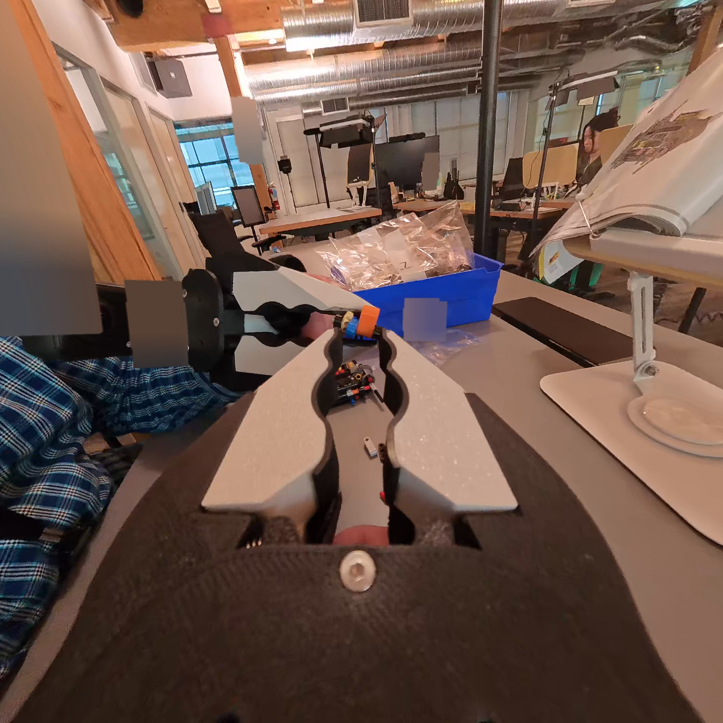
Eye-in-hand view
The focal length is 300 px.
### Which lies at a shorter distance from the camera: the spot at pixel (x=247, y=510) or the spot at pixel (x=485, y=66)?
From the camera's viewpoint, the closer of the spot at pixel (x=247, y=510) and the spot at pixel (x=485, y=66) is the spot at pixel (x=247, y=510).

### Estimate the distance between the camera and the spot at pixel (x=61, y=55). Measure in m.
Judging by eye, the spot at pixel (x=61, y=55) is 2.868 m from the camera.

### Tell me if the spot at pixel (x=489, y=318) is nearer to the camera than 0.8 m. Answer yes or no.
Yes.

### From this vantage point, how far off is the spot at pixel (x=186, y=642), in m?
From where the picture was taken, the spot at pixel (x=186, y=642) is about 0.042 m away.

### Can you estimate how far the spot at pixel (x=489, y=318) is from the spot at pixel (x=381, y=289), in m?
The real-world distance between the spot at pixel (x=381, y=289) and the spot at pixel (x=489, y=318) is approximately 0.226 m.

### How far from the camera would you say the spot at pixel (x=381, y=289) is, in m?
The camera is separated from the spot at pixel (x=381, y=289) by 0.491 m.

